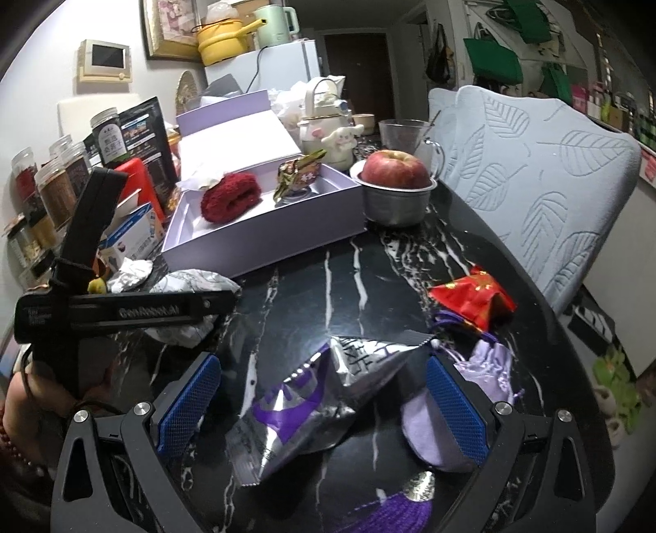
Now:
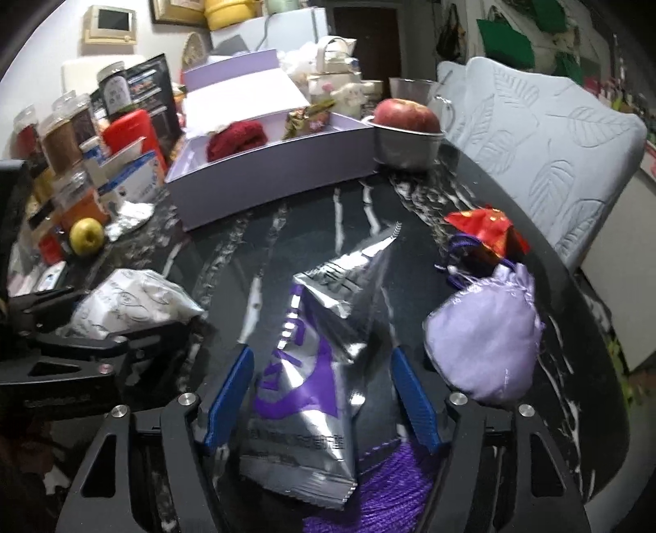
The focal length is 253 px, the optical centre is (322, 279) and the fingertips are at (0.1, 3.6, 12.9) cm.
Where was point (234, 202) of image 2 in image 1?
[229, 268]
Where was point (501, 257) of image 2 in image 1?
[483, 331]
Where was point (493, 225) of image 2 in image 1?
[477, 296]
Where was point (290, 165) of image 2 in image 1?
[282, 231]
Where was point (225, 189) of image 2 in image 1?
[220, 257]
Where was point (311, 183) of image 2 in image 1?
[303, 246]
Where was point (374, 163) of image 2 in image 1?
[364, 220]
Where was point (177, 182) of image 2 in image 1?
[175, 249]
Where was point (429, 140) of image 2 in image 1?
[418, 196]
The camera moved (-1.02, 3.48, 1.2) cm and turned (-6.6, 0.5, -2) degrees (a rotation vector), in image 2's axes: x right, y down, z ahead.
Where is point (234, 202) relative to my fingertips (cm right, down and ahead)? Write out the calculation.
Same point in image 1: (229, 268)
Lens distortion: too large to triangulate
Depth by eye ≈ 23.5 cm
Right of the camera ≈ -8.9 cm
Down from the camera ≈ -7.7 cm
From the fingertips = (right, down, depth) - fingertips = (-8.9, -7.7, 23.5) - (0.1, 3.6, 12.9) = (-9.0, -11.3, 10.6) cm
If I closed now, would that point be between the fingertips? no
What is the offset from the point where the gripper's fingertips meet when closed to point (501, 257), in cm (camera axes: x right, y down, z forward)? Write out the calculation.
Same point in image 1: (483, 331)
Lens distortion: too large to triangulate
Depth by eye ≈ 12.7 cm
Right of the camera ≈ 11.0 cm
Down from the camera ≈ -1.4 cm
From the fingertips = (right, down, depth) - fingertips = (11.0, -1.4, 12.7) - (0.1, 3.6, 12.9) = (10.9, -5.0, -0.2) cm
If I closed now, would that point be between the fingertips? no
